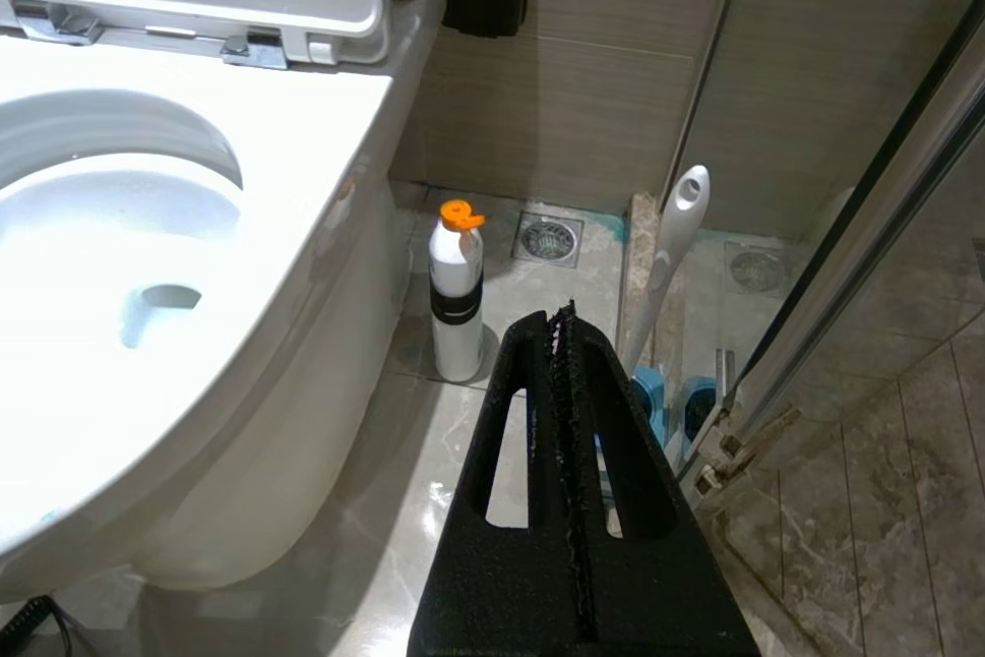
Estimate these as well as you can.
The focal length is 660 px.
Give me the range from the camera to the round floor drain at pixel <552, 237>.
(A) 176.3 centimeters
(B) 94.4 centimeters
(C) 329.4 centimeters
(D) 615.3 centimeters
B

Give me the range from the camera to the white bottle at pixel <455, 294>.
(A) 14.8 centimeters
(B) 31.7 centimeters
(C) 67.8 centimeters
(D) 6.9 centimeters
C

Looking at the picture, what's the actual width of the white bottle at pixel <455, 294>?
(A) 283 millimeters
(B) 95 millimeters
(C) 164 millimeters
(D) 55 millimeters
D

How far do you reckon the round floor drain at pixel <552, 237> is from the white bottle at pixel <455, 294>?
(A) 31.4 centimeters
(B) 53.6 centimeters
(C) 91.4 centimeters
A

